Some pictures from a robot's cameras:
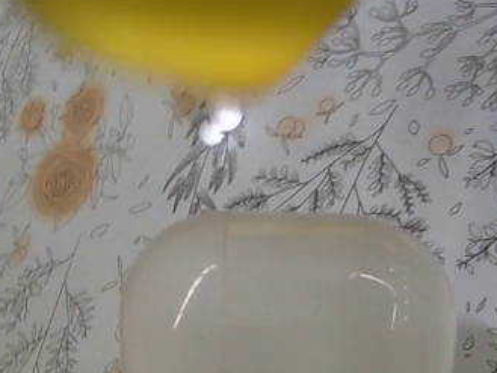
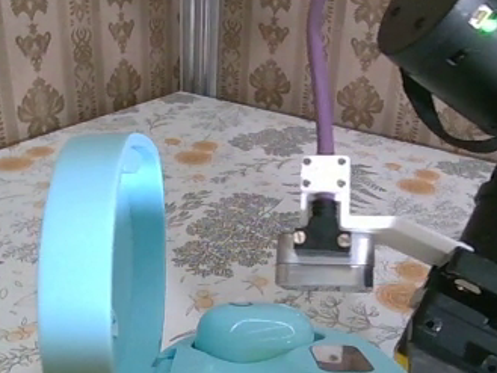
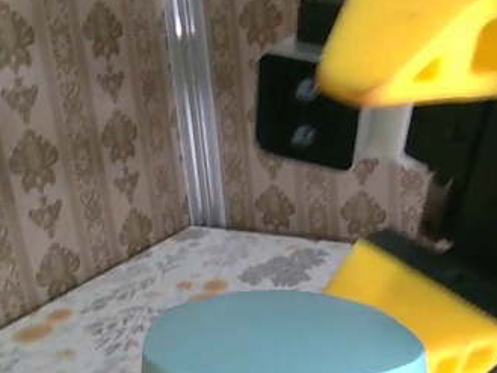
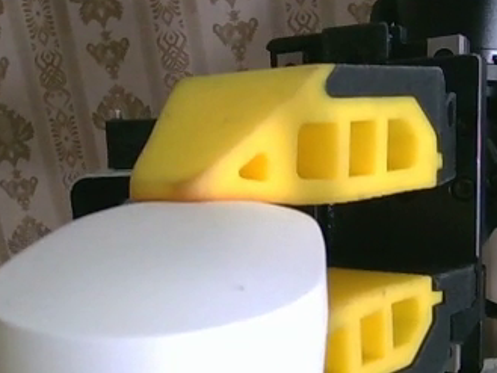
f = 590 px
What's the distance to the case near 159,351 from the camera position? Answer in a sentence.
Along the camera's viewing axis, the case near 159,351 is 52 millimeters out.

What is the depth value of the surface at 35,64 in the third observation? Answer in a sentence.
The z-distance from the camera to the surface at 35,64 in the third observation is 684 millimeters.

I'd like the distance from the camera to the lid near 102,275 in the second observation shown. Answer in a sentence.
Looking through the camera, the lid near 102,275 in the second observation shown is about 68 millimeters away.

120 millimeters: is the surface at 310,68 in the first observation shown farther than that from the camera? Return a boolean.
True

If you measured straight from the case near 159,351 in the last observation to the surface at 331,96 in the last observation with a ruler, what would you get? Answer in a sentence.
Going straight from the case near 159,351 in the last observation to the surface at 331,96 in the last observation covers 67 millimeters.

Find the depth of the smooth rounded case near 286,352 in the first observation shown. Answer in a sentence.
The smooth rounded case near 286,352 in the first observation shown sits 68 millimeters from the camera.

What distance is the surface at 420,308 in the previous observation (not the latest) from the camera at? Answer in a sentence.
The depth of the surface at 420,308 in the previous observation (not the latest) is 163 millimeters.

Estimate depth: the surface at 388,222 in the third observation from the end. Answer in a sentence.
Along the camera's viewing axis, the surface at 388,222 in the third observation from the end is 230 millimeters out.

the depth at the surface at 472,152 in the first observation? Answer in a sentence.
The distance from the camera to the surface at 472,152 in the first observation is 222 millimeters.

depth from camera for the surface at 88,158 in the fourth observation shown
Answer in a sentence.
The distance between the camera and the surface at 88,158 in the fourth observation shown comes out to 685 millimeters.

